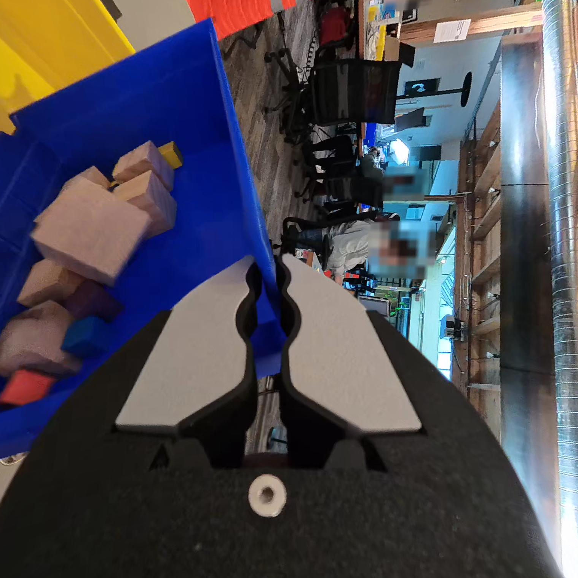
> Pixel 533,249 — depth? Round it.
Somewhere near 148 inches.
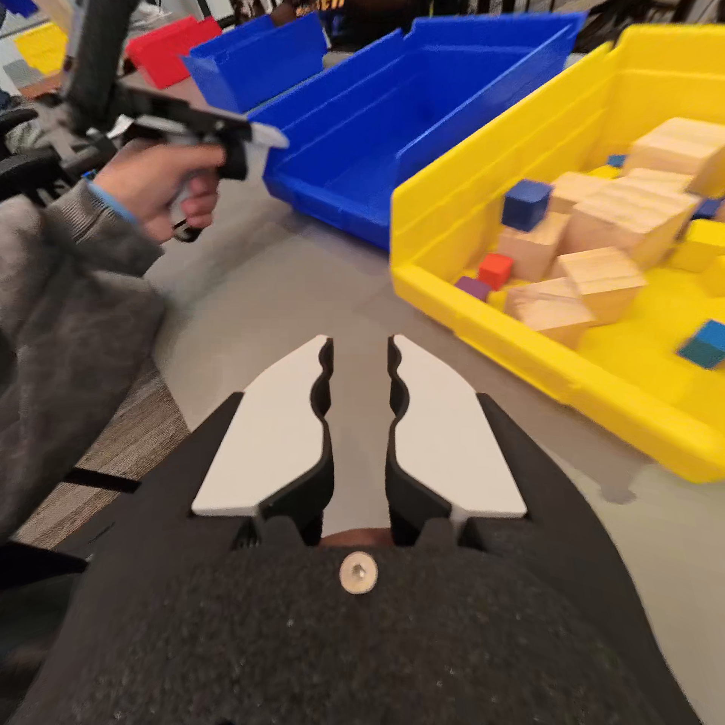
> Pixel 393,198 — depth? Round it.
Somewhere near 8 inches.
